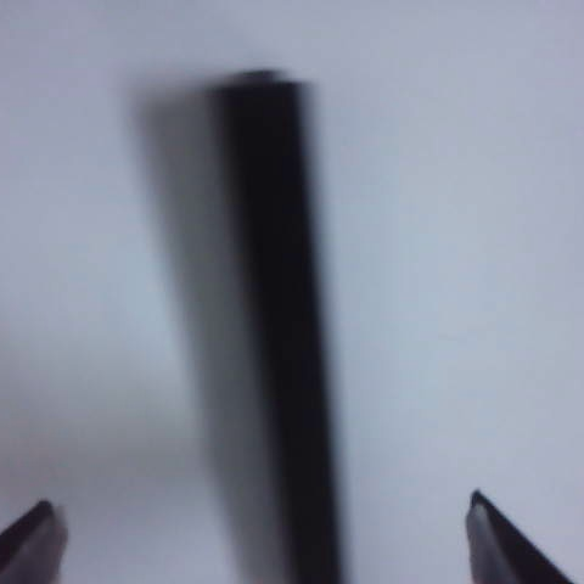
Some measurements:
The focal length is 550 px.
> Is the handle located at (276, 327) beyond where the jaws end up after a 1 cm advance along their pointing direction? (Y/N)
Y
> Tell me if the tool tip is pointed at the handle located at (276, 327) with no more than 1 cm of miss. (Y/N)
N
